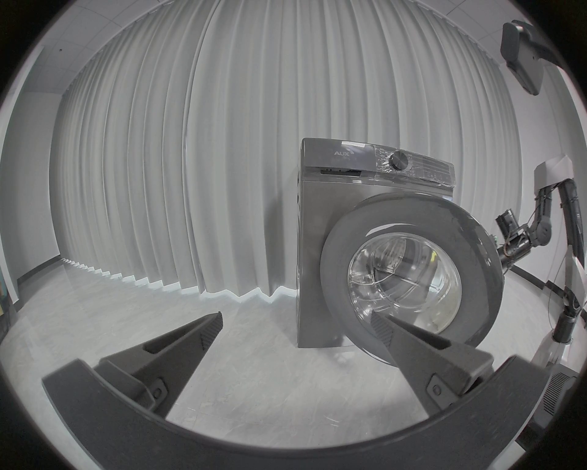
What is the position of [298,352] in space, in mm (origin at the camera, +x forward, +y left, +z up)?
(638, -27, -548)

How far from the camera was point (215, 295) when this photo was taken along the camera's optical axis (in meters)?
1.02

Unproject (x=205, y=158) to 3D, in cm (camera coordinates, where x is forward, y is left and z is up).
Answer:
(80.1, 50.9, 44.5)

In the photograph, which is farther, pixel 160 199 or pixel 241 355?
pixel 160 199

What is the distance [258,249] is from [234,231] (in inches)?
7.01

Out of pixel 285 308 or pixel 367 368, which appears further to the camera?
pixel 285 308

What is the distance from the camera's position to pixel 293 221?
934mm

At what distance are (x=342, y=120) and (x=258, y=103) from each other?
47.4cm

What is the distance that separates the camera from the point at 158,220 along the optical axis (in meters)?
0.90

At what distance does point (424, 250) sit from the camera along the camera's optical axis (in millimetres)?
512

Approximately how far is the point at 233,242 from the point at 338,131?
0.89 m

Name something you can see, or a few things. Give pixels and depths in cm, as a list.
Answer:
- open door (415, 275): 53.9 cm

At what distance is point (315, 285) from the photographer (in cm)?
53.3

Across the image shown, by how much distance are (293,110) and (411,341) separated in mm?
1026

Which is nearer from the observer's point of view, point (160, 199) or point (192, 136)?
point (192, 136)

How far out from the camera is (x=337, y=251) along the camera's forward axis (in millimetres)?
459

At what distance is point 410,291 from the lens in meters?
0.56

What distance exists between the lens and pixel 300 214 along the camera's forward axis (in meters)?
0.47
